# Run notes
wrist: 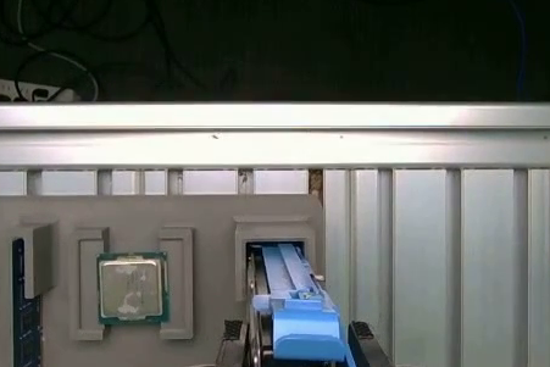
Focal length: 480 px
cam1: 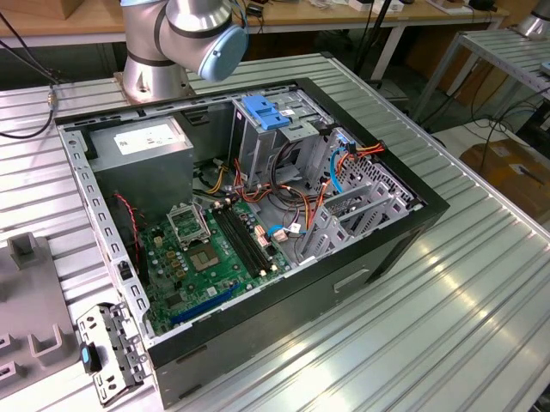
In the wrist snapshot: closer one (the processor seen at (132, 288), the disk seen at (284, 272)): disk
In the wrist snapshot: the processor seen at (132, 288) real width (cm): 3.6
